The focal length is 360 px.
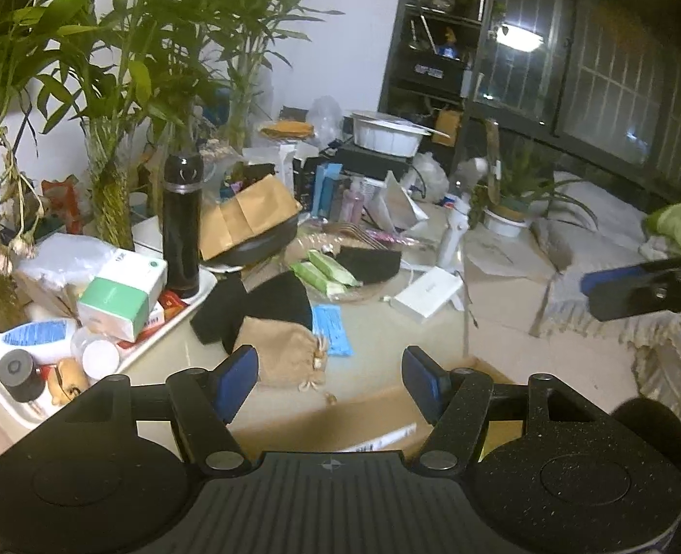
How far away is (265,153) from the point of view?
85.0cm

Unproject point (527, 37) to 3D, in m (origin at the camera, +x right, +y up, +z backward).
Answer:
(1.215, 1.519, -1.698)

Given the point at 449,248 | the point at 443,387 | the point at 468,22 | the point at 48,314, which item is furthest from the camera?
the point at 468,22

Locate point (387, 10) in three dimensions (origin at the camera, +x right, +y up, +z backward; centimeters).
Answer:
(21.0, 112.7, -122.0)

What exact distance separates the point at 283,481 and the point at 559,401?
0.070 m

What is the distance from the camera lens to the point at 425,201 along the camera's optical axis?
1.322 meters

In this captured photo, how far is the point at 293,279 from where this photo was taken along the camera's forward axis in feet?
1.643

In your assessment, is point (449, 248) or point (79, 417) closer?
point (79, 417)

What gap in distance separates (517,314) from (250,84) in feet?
4.465

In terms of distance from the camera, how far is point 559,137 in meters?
1.814

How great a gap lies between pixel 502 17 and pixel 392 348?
2.257 metres

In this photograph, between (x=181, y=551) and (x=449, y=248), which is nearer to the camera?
(x=181, y=551)

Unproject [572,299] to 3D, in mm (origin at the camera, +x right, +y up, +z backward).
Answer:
(989, -101, -1307)

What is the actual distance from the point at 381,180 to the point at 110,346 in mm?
847

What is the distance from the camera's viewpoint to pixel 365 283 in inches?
27.94

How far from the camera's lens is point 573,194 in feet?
5.321

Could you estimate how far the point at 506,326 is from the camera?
1.478 metres

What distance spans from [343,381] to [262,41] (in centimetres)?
82.7

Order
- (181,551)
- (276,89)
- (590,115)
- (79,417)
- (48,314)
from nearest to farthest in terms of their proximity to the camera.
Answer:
(181,551) → (79,417) → (48,314) → (276,89) → (590,115)

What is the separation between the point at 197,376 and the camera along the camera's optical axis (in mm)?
101

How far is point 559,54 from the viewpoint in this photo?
5.428 feet

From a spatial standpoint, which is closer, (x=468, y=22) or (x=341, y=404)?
(x=341, y=404)

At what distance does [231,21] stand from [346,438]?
34.02 inches
